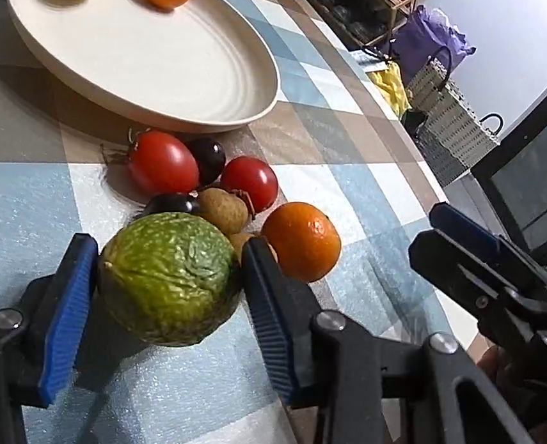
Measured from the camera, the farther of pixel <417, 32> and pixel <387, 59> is pixel <417, 32>.
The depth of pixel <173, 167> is 20cm.
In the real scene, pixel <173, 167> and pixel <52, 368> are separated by 14cm, point to point.
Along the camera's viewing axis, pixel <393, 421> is 24cm out.
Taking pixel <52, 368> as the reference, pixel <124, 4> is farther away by 21cm.
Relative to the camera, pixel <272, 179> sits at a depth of 24cm.
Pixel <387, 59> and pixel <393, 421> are 114cm apart.
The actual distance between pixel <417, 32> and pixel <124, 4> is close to 165cm.
